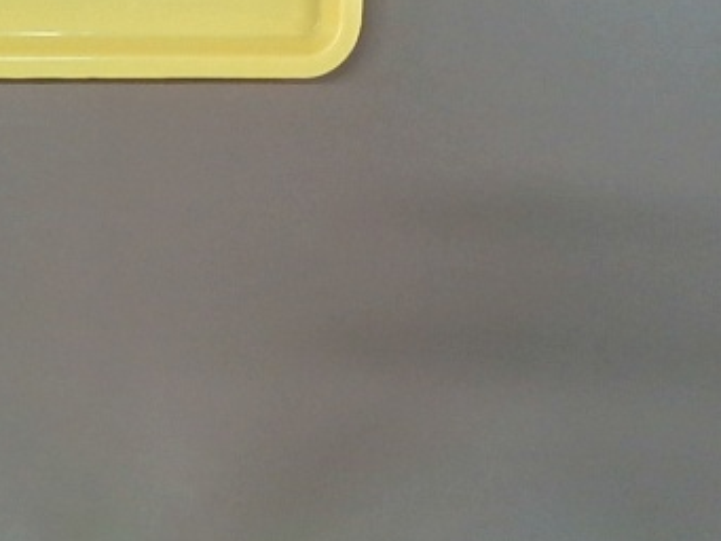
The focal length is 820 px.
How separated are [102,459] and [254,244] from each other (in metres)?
0.23

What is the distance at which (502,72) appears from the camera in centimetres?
59.3

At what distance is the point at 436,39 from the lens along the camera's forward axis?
57.8cm

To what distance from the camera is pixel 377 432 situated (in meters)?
0.69

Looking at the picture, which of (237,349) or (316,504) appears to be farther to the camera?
(316,504)

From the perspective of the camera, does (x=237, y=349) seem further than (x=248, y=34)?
Yes

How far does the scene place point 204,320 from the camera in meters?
0.63

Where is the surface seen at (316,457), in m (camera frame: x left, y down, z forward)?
(0.038, 0.158, 0.687)

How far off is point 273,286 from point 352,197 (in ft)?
0.30

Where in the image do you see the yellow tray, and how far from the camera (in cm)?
(98, 60), 52.4 cm

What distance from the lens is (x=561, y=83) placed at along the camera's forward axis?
603 mm

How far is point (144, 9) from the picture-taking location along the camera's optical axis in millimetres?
542

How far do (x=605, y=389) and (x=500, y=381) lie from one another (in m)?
0.09

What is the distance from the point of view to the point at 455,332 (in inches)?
26.08

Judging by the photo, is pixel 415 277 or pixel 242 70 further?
pixel 415 277

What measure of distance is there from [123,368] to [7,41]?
0.852 ft

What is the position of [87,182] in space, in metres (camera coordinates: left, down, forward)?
(0.197, -0.064, 0.575)

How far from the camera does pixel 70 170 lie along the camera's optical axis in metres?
0.57
